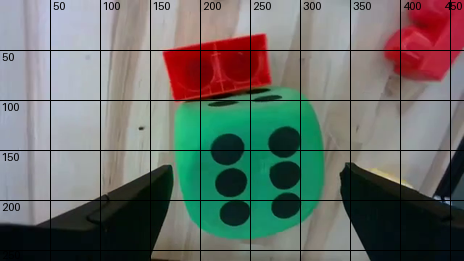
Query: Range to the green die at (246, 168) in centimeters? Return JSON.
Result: {"value_cm": 10.9}
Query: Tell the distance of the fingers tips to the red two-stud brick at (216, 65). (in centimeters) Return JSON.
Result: {"value_cm": 7.2}
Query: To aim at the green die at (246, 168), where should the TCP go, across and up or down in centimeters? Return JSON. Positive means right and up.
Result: {"right_cm": -0.4, "up_cm": 0.3}
